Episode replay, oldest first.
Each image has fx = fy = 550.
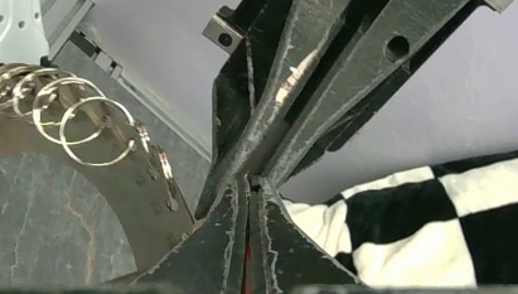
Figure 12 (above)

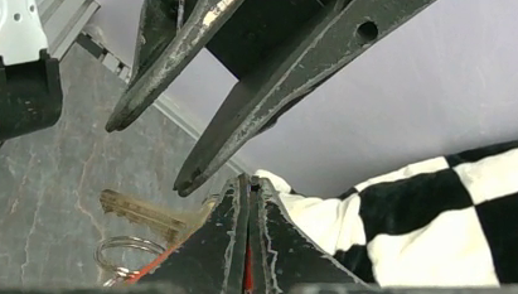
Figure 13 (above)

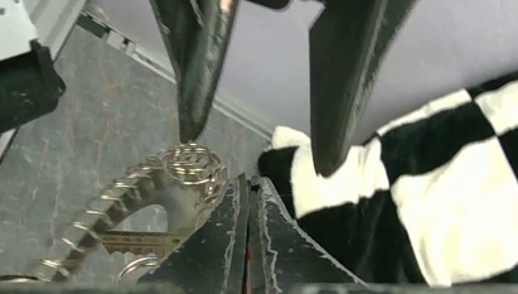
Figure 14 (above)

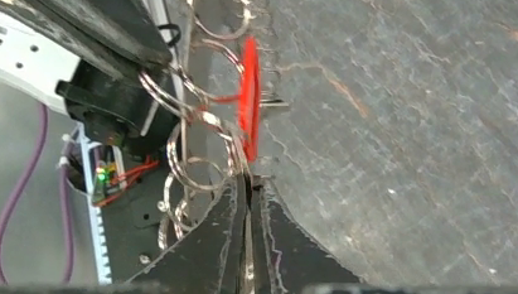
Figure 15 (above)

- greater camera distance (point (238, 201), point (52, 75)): Point (52, 75)
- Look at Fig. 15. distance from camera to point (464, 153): 49.5 cm
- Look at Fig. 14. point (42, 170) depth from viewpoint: 58.3 cm
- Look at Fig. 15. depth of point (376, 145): 51.7 cm
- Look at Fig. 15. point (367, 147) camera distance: 51.9 cm
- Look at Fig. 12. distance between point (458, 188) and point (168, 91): 44.2 cm
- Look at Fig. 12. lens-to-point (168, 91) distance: 83.5 cm
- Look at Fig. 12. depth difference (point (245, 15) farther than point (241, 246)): 12.6 cm
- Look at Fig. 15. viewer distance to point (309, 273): 8.4 cm
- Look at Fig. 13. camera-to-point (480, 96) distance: 77.2 cm
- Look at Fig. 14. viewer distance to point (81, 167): 61.4 cm
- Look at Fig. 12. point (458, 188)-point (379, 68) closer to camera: Point (379, 68)
